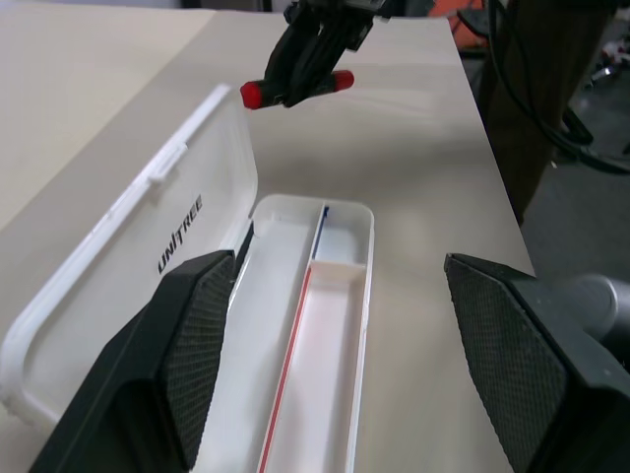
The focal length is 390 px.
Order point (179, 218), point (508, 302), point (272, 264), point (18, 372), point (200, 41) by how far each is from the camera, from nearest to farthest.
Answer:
1. point (508, 302)
2. point (18, 372)
3. point (179, 218)
4. point (272, 264)
5. point (200, 41)

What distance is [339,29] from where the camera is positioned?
0.865ft

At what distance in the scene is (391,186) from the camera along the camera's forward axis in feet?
1.05

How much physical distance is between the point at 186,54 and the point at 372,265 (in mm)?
450

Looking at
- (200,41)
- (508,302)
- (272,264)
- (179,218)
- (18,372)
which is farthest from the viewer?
(200,41)

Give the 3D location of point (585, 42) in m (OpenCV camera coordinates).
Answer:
(0.578, -0.417, 0.815)

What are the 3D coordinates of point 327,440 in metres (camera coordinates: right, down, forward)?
(0.006, 0.096, 0.182)

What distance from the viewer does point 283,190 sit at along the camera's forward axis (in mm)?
315

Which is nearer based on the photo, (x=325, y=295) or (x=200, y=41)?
(x=325, y=295)

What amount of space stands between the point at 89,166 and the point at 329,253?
0.25m

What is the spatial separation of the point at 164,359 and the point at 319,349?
163 mm

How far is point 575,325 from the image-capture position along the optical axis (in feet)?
0.21

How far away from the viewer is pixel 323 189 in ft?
1.04

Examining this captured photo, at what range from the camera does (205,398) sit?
0.251 ft

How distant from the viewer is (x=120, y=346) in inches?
2.46

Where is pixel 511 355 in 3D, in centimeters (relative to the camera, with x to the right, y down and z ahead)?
(3.6, 2.1, 7.0)

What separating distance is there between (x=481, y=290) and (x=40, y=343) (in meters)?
0.13

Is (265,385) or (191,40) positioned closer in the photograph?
(265,385)

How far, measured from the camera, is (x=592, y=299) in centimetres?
37.6

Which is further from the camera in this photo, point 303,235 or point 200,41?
point 200,41

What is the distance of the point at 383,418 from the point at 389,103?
1.111 ft

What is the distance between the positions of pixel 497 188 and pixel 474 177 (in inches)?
0.83

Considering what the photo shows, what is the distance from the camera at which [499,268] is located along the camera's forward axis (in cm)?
8.4
